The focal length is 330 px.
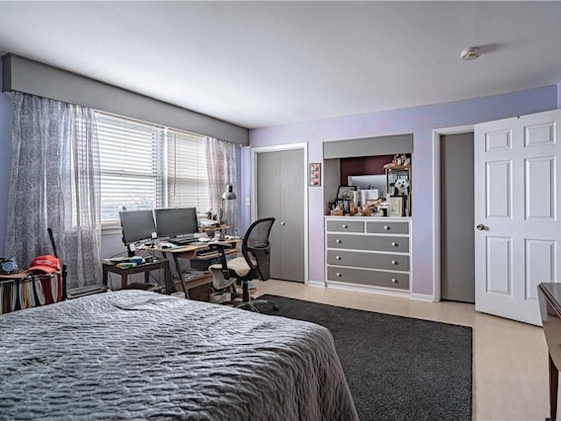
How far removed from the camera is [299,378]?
1.10m

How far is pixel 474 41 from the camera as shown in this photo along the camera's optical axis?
232cm

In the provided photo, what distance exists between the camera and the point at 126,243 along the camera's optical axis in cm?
320

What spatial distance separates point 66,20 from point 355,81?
7.62ft

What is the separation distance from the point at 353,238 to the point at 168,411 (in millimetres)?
3810

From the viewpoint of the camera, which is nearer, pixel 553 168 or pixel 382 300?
pixel 553 168

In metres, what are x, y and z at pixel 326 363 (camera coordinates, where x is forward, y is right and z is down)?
(1.26, 0.18, 0.59)

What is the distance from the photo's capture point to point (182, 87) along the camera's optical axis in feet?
10.9

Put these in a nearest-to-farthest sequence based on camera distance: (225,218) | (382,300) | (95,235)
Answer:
(95,235) < (382,300) < (225,218)

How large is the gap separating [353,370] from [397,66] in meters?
2.46

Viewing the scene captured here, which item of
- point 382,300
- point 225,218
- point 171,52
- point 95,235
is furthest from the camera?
point 225,218

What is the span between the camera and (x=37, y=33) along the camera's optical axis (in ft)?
7.51

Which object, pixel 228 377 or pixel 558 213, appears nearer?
pixel 228 377

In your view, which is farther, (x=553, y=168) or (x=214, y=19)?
(x=553, y=168)

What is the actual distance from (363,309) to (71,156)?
3.25m

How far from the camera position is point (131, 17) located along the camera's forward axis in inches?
82.0

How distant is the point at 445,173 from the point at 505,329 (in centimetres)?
181

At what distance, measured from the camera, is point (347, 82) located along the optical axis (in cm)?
317

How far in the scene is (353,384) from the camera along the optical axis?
2049mm

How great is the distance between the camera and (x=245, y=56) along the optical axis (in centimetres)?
261

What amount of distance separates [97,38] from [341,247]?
348 cm

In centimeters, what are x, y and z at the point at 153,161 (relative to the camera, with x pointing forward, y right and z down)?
(391, -150, -58)

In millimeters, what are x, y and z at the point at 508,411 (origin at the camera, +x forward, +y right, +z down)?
(1769, 1272, 1122)
